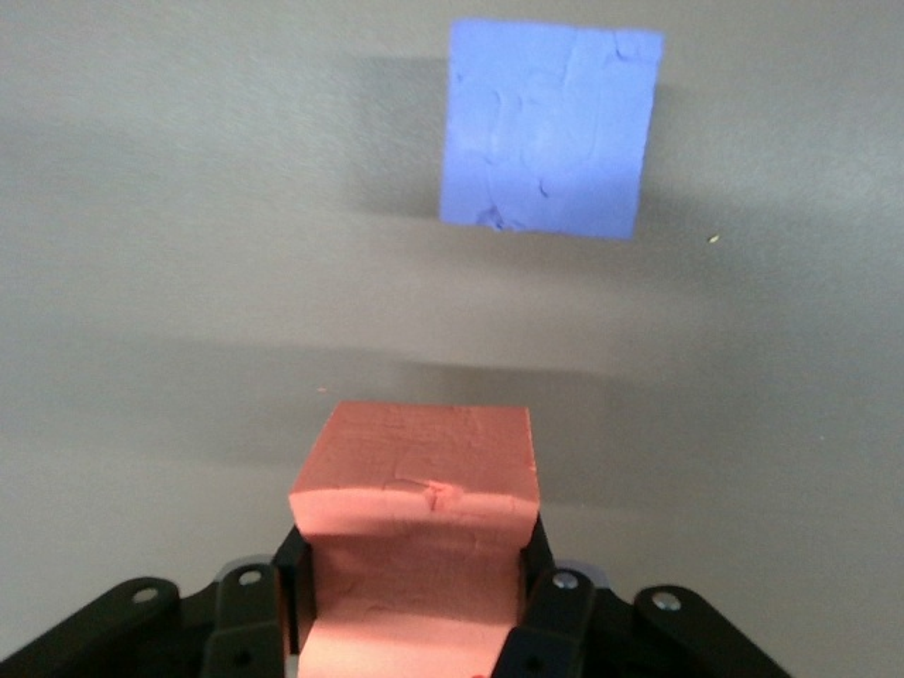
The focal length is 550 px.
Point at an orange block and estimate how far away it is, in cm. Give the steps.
Pixel: (415, 497)
Opposite edges: (308, 540), (528, 540)
Apparent size = 528 - 308 = 220 px
Actual size ≈ 5.5 cm
Distance = focal length * actual size / apparent size = 550 * 5.5 / 220 = 13.8 cm
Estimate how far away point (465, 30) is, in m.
0.155
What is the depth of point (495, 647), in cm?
14.5
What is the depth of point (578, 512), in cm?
26.7
